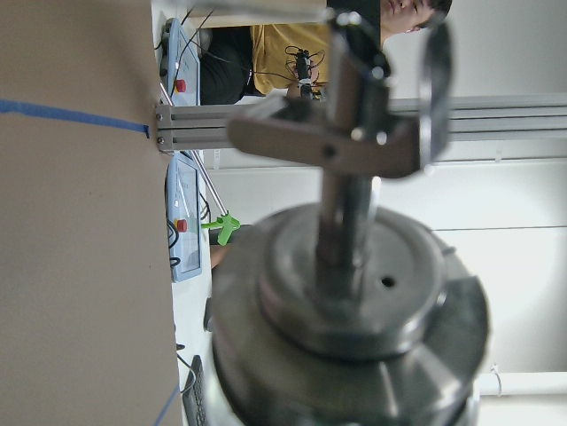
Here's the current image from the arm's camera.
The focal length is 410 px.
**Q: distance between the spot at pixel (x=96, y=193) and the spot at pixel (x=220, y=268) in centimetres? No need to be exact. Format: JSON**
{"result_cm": 31}

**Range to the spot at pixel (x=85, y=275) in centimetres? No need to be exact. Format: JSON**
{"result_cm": 40}

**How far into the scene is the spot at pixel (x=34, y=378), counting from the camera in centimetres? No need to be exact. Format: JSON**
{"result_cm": 32}

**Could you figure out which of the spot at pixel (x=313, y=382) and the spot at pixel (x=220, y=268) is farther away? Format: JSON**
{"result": "spot at pixel (x=220, y=268)"}

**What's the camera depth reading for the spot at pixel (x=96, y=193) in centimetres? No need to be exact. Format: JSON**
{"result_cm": 42}

